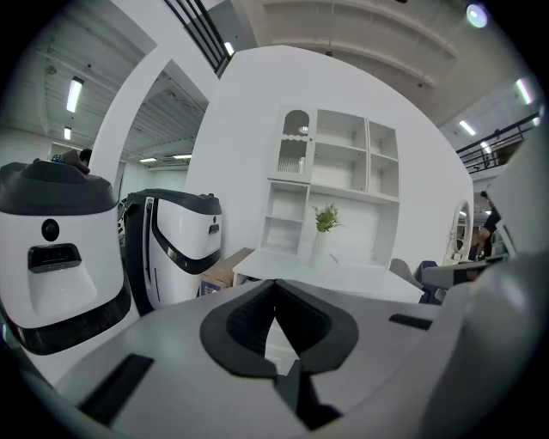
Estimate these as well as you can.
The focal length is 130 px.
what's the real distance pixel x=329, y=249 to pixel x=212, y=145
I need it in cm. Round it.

156

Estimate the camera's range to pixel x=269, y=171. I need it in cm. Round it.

86

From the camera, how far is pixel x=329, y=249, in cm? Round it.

105

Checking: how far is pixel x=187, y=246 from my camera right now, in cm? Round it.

66

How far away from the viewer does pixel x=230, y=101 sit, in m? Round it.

1.17

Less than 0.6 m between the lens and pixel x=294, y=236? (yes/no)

no

